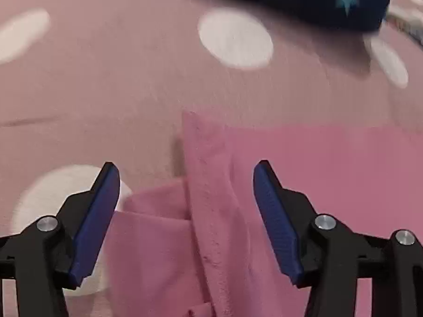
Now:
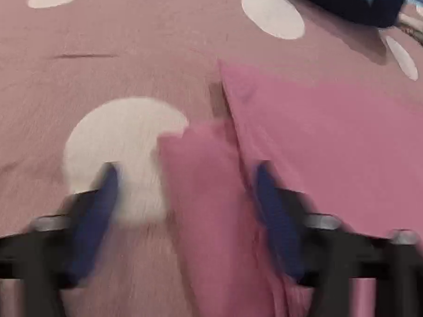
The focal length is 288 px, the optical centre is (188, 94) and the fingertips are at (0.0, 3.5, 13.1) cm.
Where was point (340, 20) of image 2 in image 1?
[317, 31]
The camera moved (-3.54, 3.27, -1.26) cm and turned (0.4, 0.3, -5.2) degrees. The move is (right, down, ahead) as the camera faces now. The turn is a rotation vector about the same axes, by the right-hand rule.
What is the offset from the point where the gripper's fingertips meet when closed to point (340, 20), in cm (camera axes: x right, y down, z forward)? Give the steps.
Match in image 1: (317, 31)
Lens distortion: too large to triangulate
Estimated depth ≈ 28.9 cm
Right of the camera ≈ 17.3 cm
Down from the camera ≈ -8.4 cm
From the fingertips = (right, down, depth) - fingertips = (17.3, -8.4, 28.9) - (0.0, 3.5, 13.1) = (17.3, -11.9, 15.8) cm
Between the fingers? no
